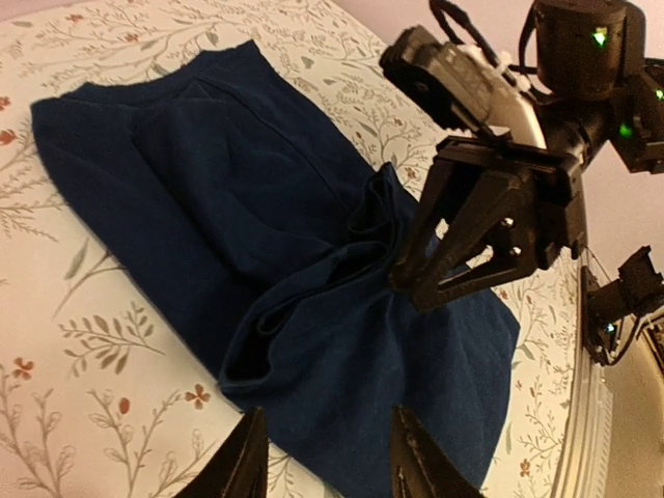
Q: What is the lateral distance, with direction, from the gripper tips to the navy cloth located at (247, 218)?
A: left: 5.1 cm
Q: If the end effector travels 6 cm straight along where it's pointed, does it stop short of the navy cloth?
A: yes
